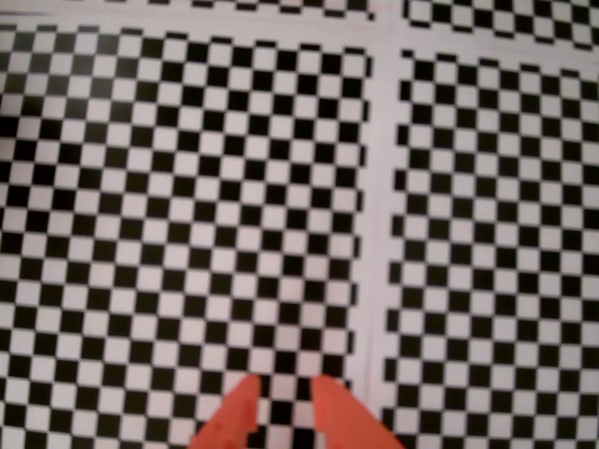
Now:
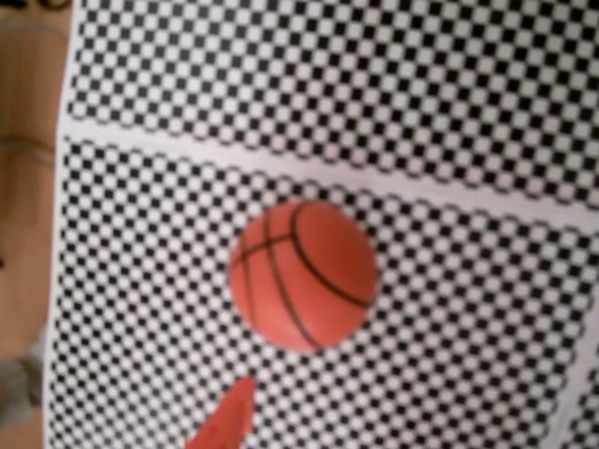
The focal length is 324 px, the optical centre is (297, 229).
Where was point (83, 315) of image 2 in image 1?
out of view
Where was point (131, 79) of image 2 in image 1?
out of view
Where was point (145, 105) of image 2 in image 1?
out of view
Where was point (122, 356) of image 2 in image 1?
out of view
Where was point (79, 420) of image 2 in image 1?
out of view
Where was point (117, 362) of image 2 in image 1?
out of view
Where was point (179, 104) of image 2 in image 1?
out of view
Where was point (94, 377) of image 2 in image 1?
out of view
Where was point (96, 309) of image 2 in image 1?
out of view
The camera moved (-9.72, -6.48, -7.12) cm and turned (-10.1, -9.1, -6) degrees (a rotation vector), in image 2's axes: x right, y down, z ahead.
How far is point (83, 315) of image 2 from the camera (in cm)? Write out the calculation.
In image 1: out of view, so can't triangulate
Depth ≈ 19.6 cm
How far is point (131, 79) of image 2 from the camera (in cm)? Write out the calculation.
In image 1: out of view, so can't triangulate
Depth ≈ 17.1 cm
